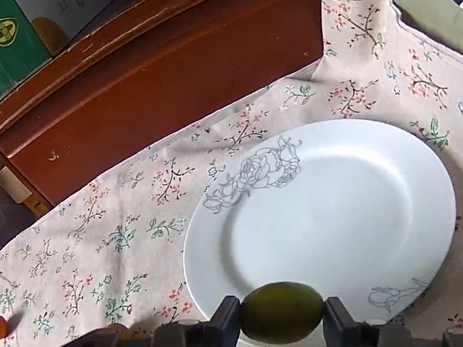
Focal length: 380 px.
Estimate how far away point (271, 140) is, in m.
0.345
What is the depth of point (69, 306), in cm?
33.5
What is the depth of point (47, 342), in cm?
31.4
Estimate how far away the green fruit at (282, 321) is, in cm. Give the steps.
Physical size ≈ 2.4 cm
Endpoints: (282, 282), (282, 345)
Size in pixels = 345 - 282 = 63 px
Depth = focal length × physical size / size in pixels = 380 × 2.4 / 63 = 14.5 cm
